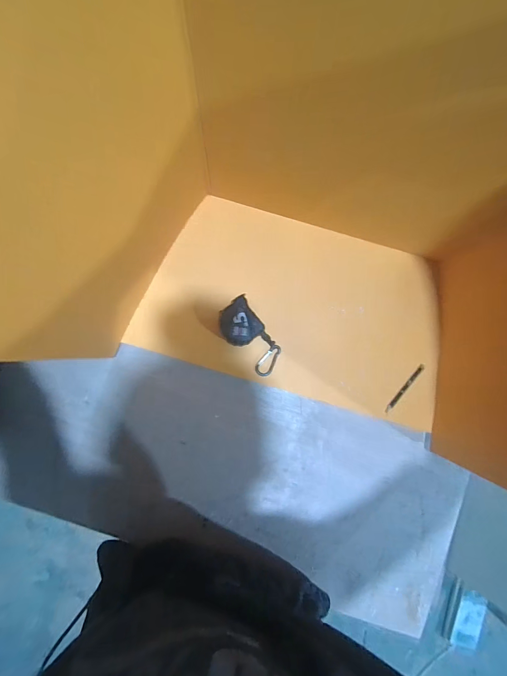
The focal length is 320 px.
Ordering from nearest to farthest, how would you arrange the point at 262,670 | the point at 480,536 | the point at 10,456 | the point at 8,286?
the point at 262,670
the point at 8,286
the point at 10,456
the point at 480,536

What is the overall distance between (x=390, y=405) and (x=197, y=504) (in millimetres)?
379

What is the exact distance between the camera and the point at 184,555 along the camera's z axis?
500 mm

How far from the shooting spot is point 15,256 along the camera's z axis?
0.26m

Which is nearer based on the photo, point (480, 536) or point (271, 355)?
point (271, 355)

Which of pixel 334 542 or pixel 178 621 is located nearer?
pixel 178 621

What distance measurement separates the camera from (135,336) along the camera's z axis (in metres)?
0.56

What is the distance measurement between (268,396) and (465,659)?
1648mm

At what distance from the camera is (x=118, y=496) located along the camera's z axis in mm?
560

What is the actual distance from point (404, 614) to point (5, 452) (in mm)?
750

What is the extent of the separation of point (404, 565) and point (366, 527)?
99mm

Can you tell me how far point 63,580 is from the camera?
4.457 ft

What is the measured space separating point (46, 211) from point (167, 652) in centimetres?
34.7

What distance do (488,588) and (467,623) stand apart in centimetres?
20.5

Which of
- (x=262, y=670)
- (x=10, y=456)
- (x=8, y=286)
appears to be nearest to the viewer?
(x=262, y=670)

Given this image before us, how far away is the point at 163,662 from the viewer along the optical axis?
212 millimetres

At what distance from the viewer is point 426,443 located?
1.887 ft

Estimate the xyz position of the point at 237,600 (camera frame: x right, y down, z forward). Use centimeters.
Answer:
(-1.8, 28.5, 34.9)

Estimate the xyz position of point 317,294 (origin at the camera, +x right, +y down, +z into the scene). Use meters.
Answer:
(0.114, -0.077, 0.574)

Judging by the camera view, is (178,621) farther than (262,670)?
Yes

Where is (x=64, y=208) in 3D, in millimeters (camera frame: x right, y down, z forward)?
(-168, -115, 285)

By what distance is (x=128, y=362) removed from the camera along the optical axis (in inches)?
21.96

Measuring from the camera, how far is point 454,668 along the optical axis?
129.7 cm
